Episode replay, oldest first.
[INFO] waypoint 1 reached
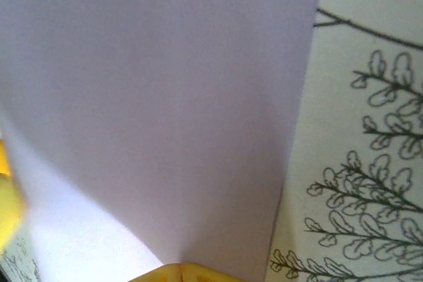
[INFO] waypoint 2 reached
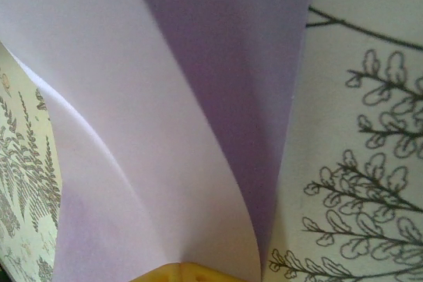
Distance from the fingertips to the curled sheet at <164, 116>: 2.0 inches.
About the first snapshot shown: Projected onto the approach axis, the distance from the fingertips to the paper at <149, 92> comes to 0.3 inches.
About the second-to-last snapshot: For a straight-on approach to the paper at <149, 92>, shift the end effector 0.4 inches left and 2.2 inches up.
